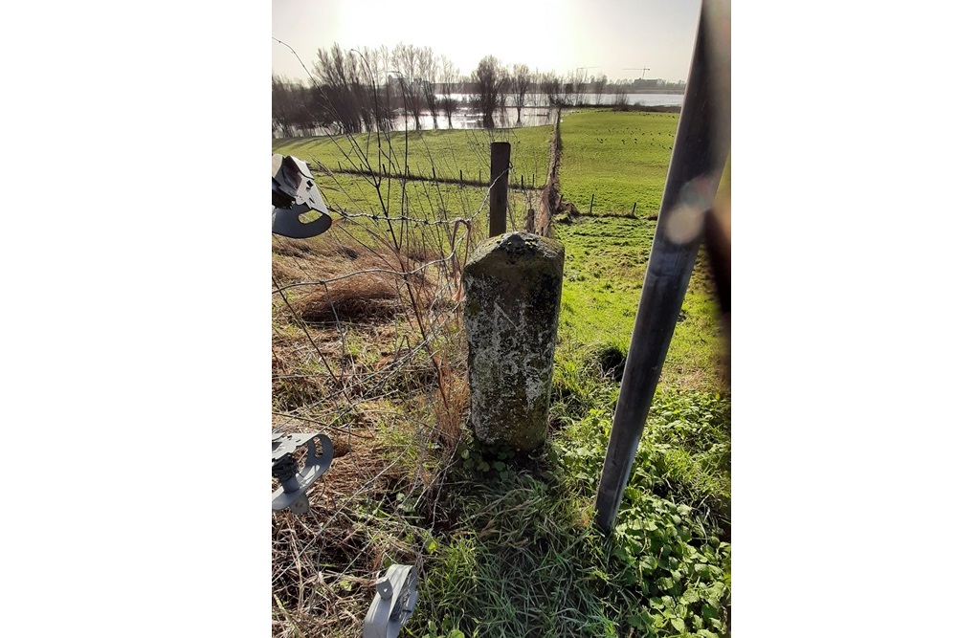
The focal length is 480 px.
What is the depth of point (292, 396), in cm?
213.9
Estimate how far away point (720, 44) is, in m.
0.936
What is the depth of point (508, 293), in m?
1.552
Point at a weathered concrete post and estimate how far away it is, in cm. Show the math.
Position in the image: (512, 336)
Edges: (508, 447), (516, 232)
Size in the image = √((516 − 508)² + (447 − 232)²) = 215 px
True size ≈ 72.0 cm
Distance = focal length × true size / size in the image = 480 × 72.0 / 215 = 160.7 cm
